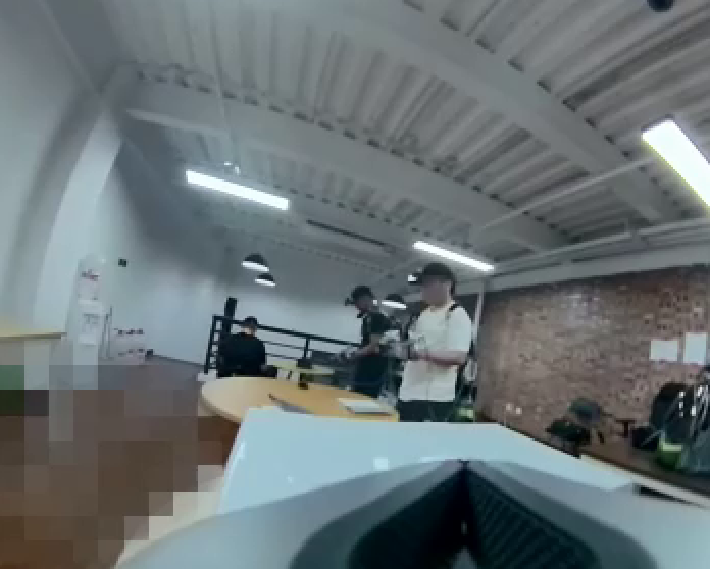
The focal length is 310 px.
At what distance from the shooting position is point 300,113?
8.440 feet

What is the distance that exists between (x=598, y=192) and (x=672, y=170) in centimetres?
70.7

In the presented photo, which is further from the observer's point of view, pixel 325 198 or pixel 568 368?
pixel 325 198

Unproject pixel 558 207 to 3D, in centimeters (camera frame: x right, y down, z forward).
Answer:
(204.7, -86.6, 269.8)

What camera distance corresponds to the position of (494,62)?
142.8 cm

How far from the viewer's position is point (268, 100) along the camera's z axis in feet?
8.203

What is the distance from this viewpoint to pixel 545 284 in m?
3.500

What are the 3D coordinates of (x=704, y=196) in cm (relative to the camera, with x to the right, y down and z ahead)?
(192.4, -58.4, 101.2)

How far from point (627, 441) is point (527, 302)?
9.726 feet

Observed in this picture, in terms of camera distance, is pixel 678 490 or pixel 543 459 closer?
pixel 543 459

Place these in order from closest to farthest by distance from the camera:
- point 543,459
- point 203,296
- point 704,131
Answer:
point 543,459 < point 704,131 < point 203,296

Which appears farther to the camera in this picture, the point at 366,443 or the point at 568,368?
the point at 568,368

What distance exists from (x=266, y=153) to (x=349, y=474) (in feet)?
11.922

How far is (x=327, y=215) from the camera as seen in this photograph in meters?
4.327

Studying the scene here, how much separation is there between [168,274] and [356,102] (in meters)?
3.744

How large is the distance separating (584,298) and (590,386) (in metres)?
1.029

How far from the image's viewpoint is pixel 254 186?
3054 mm

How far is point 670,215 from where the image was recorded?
179.5 cm

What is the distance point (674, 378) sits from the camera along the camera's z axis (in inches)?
64.30

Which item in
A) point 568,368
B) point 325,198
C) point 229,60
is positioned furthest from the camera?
point 325,198

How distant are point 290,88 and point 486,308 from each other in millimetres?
3992

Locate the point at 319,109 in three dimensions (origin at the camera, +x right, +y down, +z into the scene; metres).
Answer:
(-0.346, -1.435, 2.461)

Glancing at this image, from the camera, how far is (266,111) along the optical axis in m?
2.601
